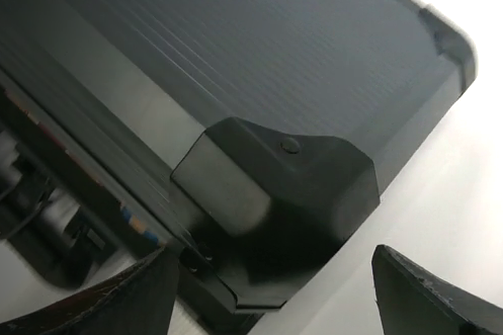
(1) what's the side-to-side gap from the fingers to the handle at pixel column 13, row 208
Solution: The sideways correction needed to align the end effector with the handle at pixel column 13, row 208 is 17.7 centimetres to the left.
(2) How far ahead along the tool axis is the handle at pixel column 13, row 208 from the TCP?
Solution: The approach-axis offset between the TCP and the handle at pixel column 13, row 208 is 8.4 centimetres.
